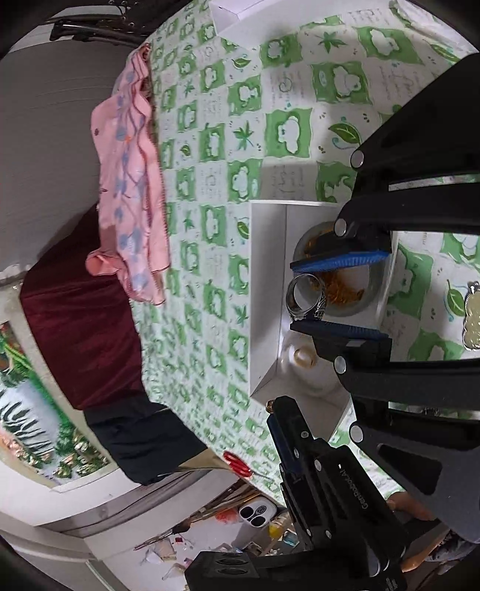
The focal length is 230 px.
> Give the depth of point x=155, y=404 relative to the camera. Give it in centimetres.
78.6 centimeters.
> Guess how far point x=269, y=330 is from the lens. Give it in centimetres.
20.2 centimeters.
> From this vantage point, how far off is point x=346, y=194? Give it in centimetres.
13.5 centimeters.
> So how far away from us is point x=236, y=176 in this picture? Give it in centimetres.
19.6 centimeters.
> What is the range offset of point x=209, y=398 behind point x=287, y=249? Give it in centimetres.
20.5 centimeters.
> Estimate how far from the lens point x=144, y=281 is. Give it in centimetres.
38.4 centimeters.
